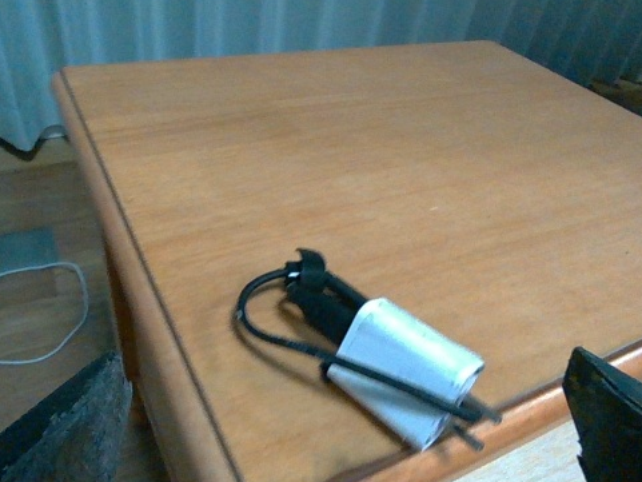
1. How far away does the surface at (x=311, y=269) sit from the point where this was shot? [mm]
257 millimetres from the camera.
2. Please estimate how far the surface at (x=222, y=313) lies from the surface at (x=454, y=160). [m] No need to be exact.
Best guess: 0.24 metres.
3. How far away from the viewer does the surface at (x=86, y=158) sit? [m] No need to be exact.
The surface at (x=86, y=158) sits about 0.37 metres away.
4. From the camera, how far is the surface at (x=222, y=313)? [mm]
Depth: 255 millimetres.
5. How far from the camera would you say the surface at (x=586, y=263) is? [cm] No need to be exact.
The camera is 33 centimetres from the surface at (x=586, y=263).
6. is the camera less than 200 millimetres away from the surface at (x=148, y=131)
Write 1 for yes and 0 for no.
0
